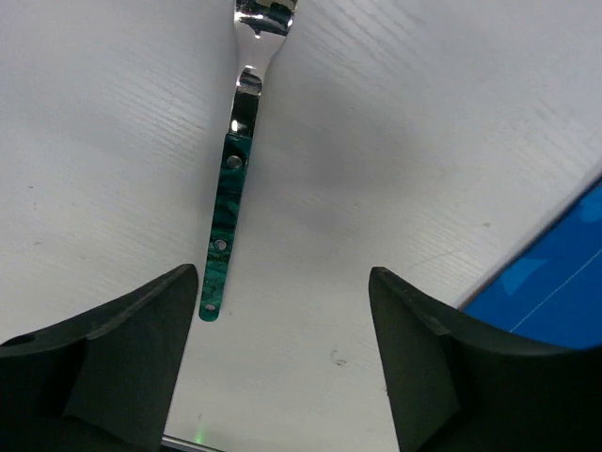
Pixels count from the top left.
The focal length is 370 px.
Tell me the distance from the viewpoint to the fork @ (226, 235).
19cm.
Say whether pixel (229, 94) sits closer to the lens than pixel (172, 225) does.
Yes.
Is pixel (33, 29) nearer than 6.6cm to the camera or not?
No.
Which has more distance from the camera: pixel (255, 141) or pixel (483, 429)?
Pixel (255, 141).
What's the z-distance of pixel (17, 343) from the camera?
7cm.
please estimate depth for pixel (168, 104)
16cm.
In three-dimensional space, how far apart are the fork @ (226, 235) and pixel (229, 94)?
7cm.
